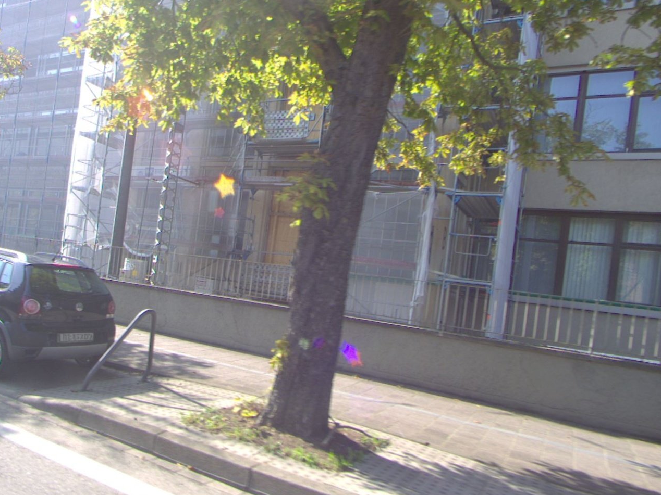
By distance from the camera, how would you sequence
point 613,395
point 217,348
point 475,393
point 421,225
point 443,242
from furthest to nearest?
point 443,242 > point 421,225 > point 217,348 > point 475,393 > point 613,395

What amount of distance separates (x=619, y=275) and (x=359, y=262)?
7.75m

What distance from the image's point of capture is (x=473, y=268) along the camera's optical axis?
17.5m

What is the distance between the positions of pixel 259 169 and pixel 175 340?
25.9 feet

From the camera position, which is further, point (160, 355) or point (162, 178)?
point (162, 178)

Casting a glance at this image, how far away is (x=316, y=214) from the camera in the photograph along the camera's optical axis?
4527 millimetres

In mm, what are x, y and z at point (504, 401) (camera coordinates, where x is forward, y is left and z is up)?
(7853, -2543, -2194)

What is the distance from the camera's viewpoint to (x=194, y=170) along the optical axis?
17886 mm

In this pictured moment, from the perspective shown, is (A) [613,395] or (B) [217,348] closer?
(A) [613,395]

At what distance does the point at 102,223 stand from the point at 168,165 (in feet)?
11.1

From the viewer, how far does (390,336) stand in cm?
861

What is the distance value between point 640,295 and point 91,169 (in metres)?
18.1

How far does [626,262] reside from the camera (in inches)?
629

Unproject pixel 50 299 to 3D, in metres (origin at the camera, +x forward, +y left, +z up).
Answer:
(5.92, 3.43, -0.60)

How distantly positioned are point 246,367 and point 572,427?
15.6ft

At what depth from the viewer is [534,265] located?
55.5 feet

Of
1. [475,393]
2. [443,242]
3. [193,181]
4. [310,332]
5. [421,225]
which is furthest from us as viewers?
[193,181]

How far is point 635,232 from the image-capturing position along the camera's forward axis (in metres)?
16.0

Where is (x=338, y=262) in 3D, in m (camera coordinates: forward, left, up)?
(4.71, -0.06, -0.14)

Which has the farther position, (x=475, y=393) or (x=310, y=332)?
(x=475, y=393)

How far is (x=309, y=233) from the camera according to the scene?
15.7ft

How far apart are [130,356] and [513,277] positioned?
1232 cm

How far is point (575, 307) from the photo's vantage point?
623 inches
